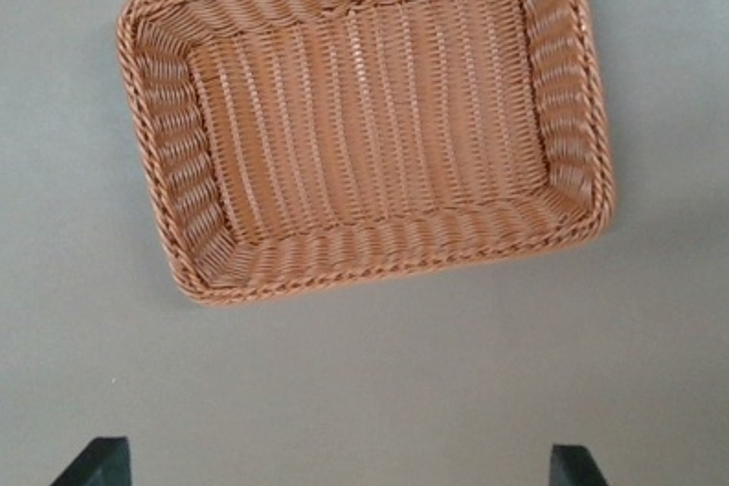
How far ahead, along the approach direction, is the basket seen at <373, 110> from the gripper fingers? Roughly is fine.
43 centimeters
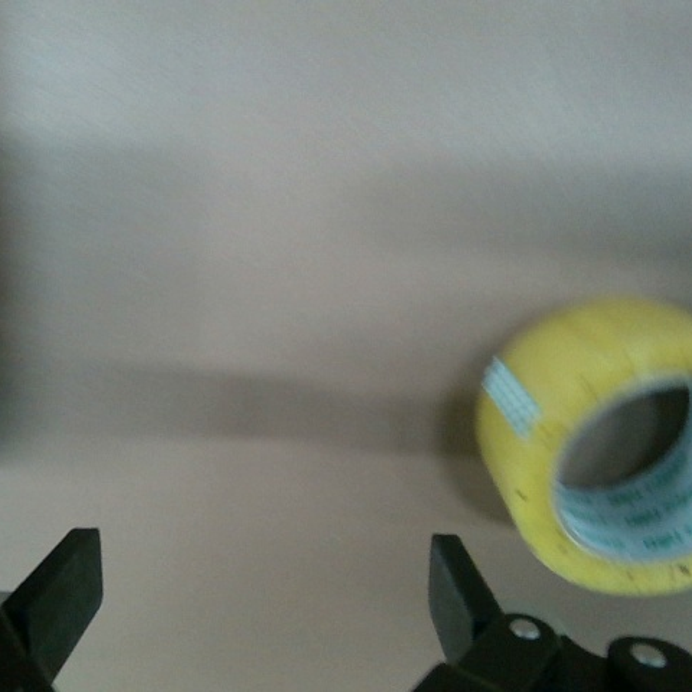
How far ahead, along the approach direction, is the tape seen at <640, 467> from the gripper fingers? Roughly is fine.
9 centimeters
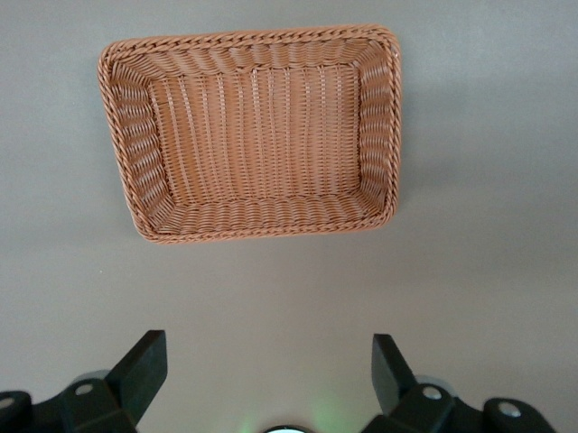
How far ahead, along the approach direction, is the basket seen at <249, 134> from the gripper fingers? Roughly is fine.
32 centimeters
